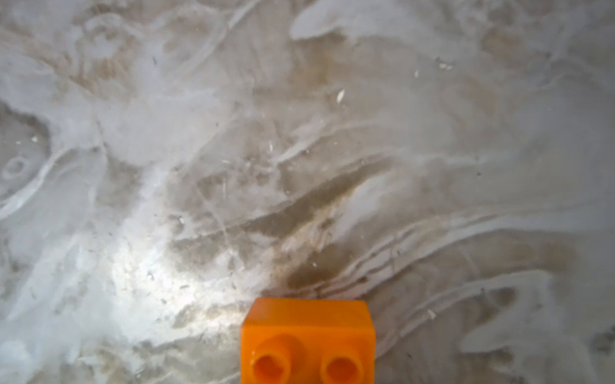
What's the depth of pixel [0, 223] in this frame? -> Looks like 102 mm.
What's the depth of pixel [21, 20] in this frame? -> Looks like 98 mm.
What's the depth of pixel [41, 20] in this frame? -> Looks like 98 mm.
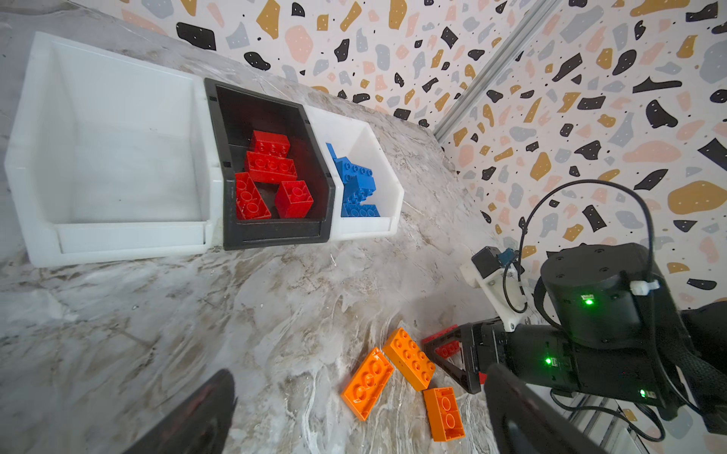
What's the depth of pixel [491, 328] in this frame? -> Looks like 270 mm.
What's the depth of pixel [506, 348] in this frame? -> Looks like 272 mm.
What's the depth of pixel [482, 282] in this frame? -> Looks like 305 mm.
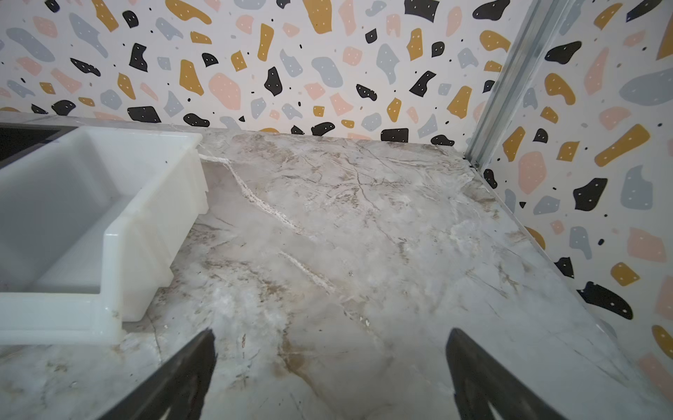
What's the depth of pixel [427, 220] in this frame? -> Looks like 302 mm.
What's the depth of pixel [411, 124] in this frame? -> Looks like 471 mm.
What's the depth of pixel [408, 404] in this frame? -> Looks like 160 mm.
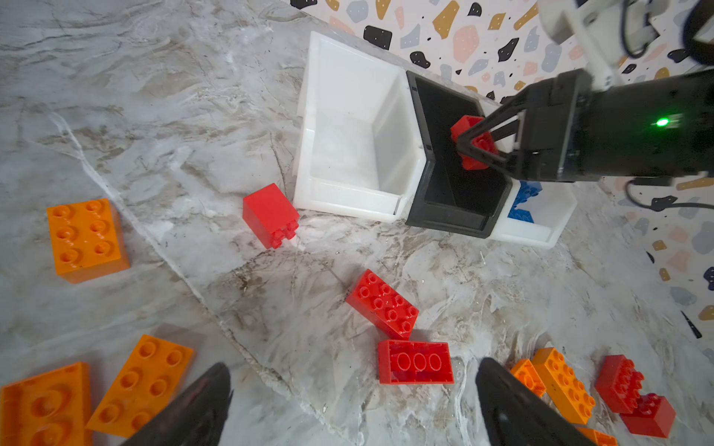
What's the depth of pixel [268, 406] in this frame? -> Looks like 184 mm.
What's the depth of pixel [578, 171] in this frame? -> Looks like 188 mm.
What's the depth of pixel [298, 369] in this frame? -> Looks like 201 mm.
